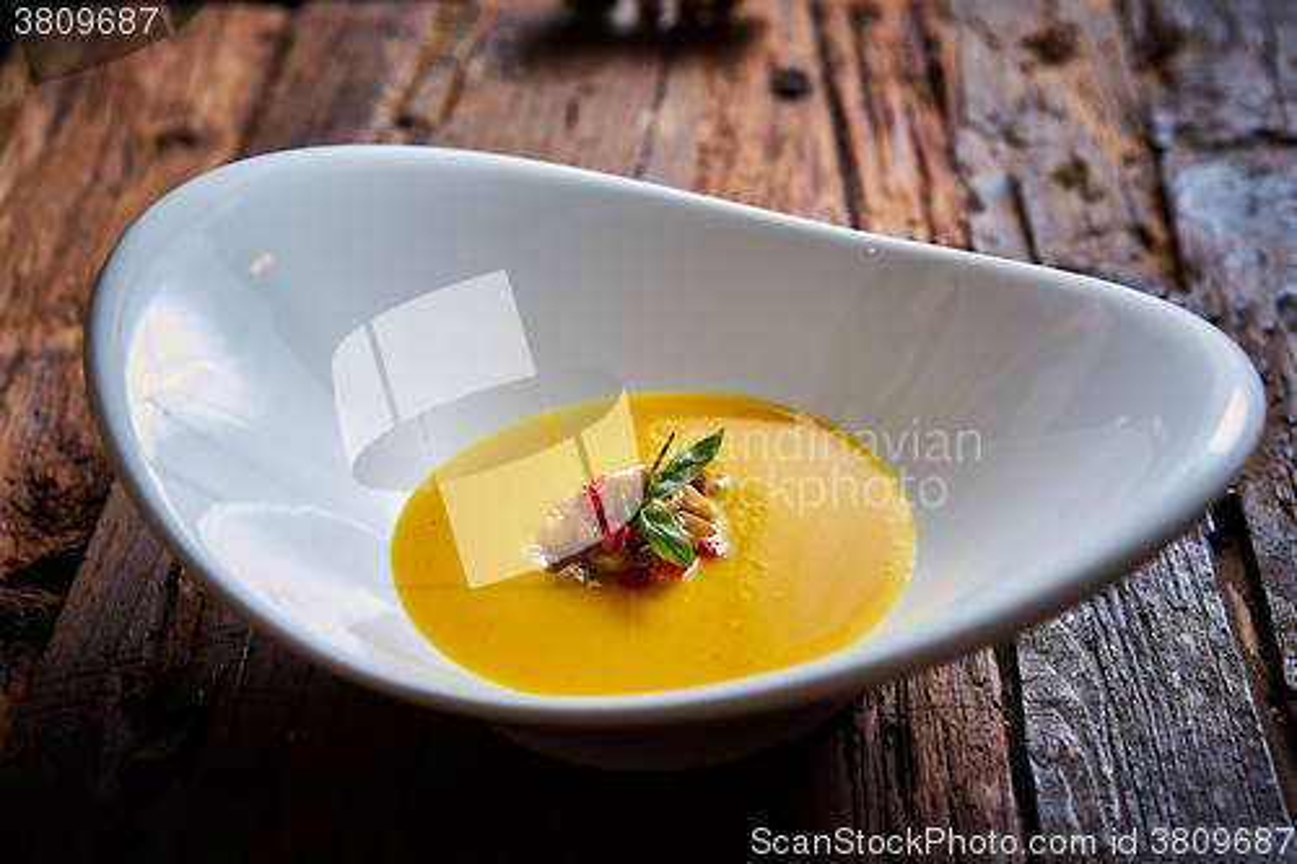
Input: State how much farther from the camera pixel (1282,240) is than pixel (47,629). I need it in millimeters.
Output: 133 mm
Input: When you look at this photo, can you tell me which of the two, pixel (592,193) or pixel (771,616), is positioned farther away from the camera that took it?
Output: Pixel (592,193)
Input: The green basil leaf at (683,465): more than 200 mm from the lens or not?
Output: Yes
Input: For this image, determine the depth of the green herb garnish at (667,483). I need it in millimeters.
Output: 451 mm
